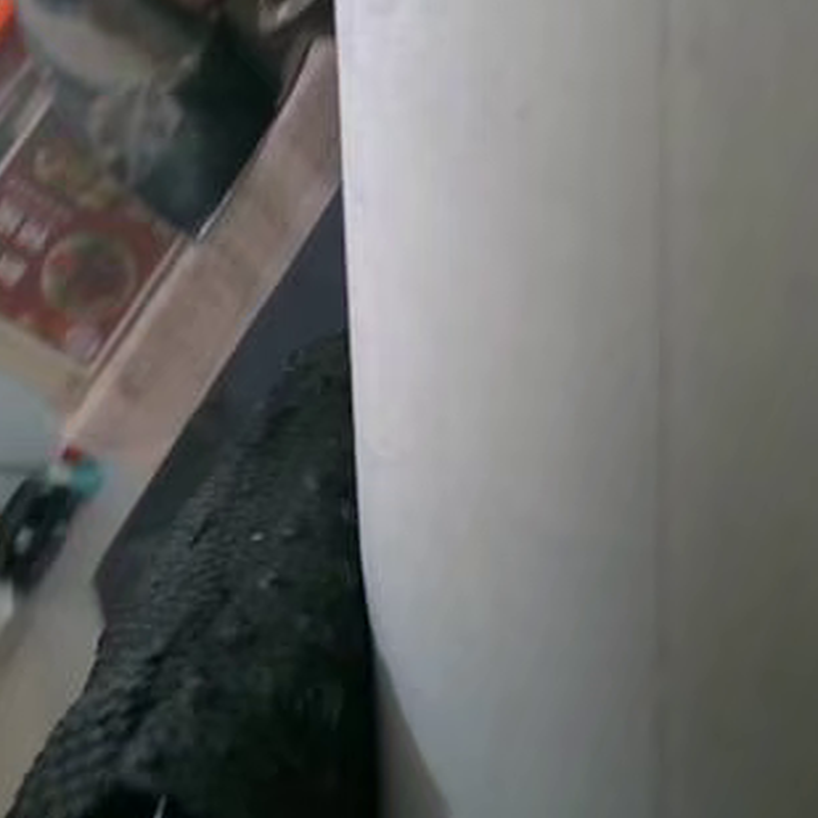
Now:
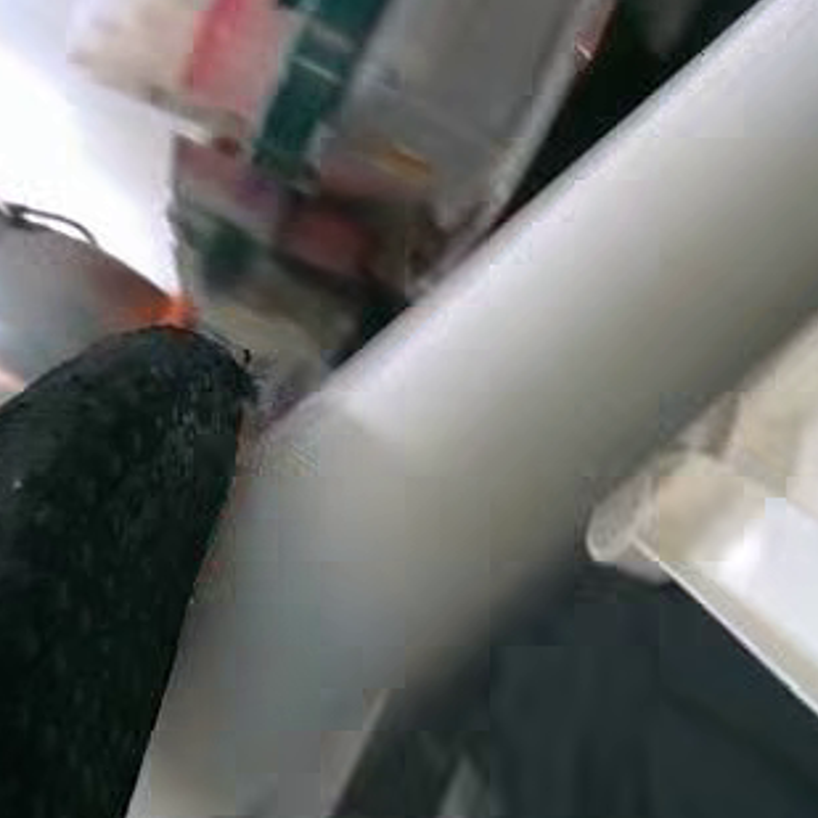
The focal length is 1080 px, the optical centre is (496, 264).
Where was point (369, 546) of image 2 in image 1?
moved
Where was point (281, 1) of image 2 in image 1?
out of view
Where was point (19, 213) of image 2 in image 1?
out of view
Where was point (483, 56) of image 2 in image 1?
out of view
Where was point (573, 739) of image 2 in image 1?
hidden
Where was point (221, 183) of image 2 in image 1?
out of view
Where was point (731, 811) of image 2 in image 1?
hidden
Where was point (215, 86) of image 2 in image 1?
out of view
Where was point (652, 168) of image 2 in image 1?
moved
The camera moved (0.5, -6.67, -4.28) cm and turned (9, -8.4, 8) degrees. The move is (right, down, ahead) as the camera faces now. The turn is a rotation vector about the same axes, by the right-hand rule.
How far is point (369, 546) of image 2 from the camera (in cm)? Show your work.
In image 1: it moved, so can't triangulate
Estimated depth: about 8.7 cm
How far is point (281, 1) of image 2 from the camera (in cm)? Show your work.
In image 1: out of view, so can't triangulate
Estimated depth: about 91.8 cm
